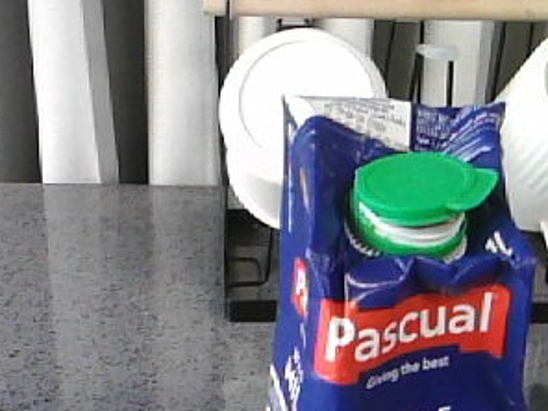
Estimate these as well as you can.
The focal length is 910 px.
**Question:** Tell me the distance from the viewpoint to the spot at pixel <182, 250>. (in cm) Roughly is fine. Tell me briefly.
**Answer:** The camera sees the spot at pixel <182, 250> at a depth of 61 centimetres.

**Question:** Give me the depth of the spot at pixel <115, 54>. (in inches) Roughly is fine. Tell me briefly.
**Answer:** The z-distance from the camera to the spot at pixel <115, 54> is 27 inches.

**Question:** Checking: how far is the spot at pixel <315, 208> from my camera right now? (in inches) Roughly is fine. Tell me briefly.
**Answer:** From the viewpoint of this photo, the spot at pixel <315, 208> is 9 inches away.

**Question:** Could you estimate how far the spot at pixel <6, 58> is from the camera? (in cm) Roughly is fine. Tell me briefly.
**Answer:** In camera coordinates, the spot at pixel <6, 58> has a depth of 69 centimetres.

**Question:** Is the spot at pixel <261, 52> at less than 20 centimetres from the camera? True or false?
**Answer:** false

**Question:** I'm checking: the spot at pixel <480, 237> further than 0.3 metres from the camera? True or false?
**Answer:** false

